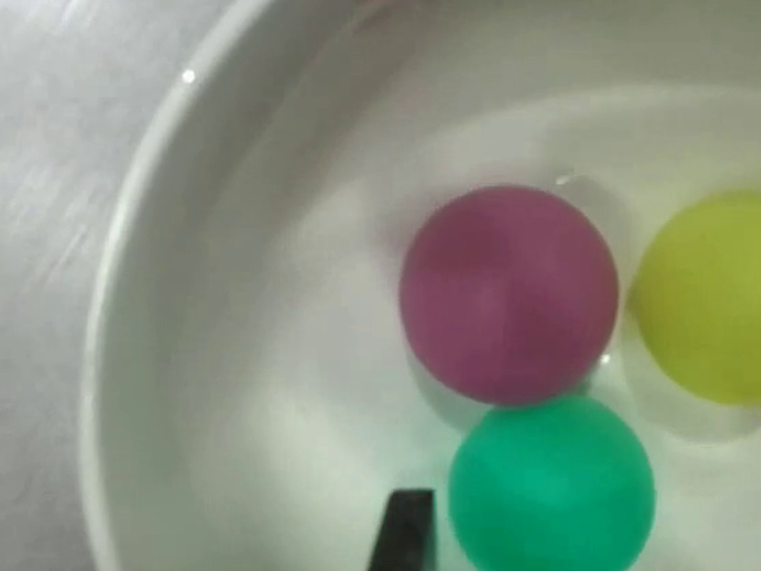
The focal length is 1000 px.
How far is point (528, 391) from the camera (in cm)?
17.2
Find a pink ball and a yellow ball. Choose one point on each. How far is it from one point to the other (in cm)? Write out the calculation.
Pink ball: pixel (511, 273), depth ≈ 16.9 cm
Yellow ball: pixel (742, 291), depth ≈ 17.9 cm
Gap in the image plane ≈ 4.1 cm
Depth gap = 17.9 − 16.9 = 1.0 cm
Distance = √(gap in the image plane² + depth gap²) = √(4.1² + 1.0²) = 4.2 cm
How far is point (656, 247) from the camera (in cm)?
18.8
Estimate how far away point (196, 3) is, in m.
0.19
